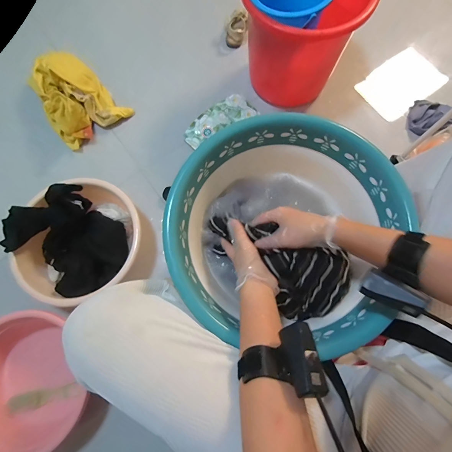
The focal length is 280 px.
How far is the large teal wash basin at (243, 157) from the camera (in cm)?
47.3
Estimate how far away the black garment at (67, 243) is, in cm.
71.0
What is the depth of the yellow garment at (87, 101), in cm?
87.4
